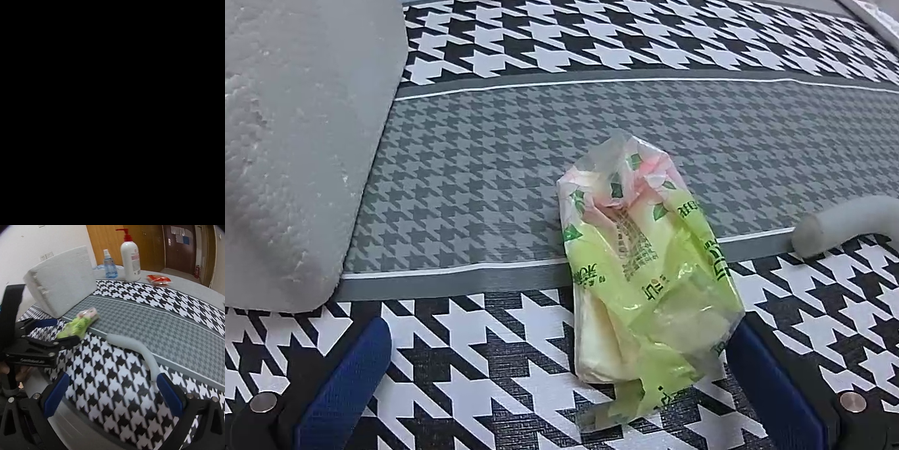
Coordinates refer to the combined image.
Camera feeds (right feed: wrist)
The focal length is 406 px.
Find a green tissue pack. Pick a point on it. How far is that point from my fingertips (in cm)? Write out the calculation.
Where the fingertips would meet: at (555, 302), depth ≈ 13.1 cm
Green tissue pack: at (640, 266), depth ≈ 10.6 cm
Ahead = object depth - fingertip depth = 10.6 - 13.1 = -2.5 cm
Right of the fingertips ≈ 2.3 cm
Down from the fingertips ≈ -1.6 cm
Total distance = sqrt(ahead^2 + right^2 + down^2) = sqrt((-2.5)^2 + 2.3^2 + (-1.6)^2) = 3.8 cm
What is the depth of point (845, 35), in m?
0.282
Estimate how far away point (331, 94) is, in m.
0.124
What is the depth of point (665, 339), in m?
0.096
